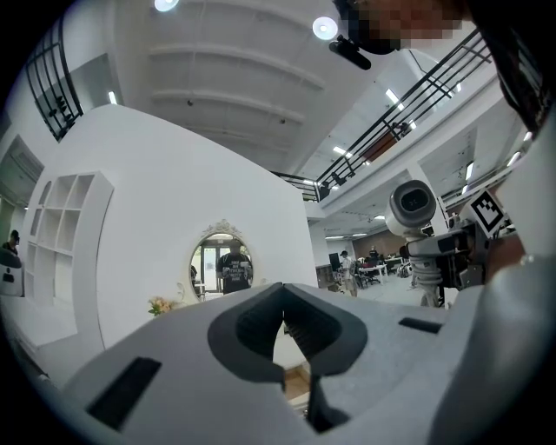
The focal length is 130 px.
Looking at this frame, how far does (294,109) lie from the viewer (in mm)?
3769

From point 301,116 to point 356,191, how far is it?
3.470 m

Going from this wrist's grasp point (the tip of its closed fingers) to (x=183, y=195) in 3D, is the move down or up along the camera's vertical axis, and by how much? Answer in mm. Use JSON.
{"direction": "up", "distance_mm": 246}

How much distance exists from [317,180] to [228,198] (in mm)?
3726

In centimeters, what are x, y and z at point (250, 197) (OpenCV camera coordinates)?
(-25.7, -20.3, 113.4)

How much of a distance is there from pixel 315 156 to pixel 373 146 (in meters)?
3.238

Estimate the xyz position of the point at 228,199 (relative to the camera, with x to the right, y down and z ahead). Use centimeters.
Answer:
(-42.7, -17.5, 103.7)

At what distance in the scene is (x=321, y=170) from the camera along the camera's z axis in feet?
19.968

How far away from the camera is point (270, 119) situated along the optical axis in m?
4.042

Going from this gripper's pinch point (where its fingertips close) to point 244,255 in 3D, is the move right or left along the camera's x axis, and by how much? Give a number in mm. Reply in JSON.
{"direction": "left", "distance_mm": 272}

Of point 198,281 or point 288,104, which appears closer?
point 198,281

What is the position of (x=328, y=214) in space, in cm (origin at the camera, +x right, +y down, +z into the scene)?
(143.3, -18.4, 367.5)

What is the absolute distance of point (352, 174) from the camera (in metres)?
2.998

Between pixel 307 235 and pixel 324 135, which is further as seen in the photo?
pixel 324 135

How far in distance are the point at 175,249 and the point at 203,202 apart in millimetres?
412

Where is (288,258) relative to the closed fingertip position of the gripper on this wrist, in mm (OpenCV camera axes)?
(70, 268, 969)

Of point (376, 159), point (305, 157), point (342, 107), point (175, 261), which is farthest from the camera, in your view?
point (305, 157)

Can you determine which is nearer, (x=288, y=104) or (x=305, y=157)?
(x=288, y=104)

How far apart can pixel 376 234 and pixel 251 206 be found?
282.69 inches

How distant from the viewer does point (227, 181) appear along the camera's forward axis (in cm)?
109.6

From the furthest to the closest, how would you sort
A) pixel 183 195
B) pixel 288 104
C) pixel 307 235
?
pixel 288 104, pixel 307 235, pixel 183 195

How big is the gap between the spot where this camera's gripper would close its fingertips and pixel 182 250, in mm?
939

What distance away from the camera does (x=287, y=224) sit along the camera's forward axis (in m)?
1.202

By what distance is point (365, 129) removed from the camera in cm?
407.6

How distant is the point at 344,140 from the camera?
4.668 m

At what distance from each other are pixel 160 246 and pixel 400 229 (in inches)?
44.90

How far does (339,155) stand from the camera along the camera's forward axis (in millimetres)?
5342
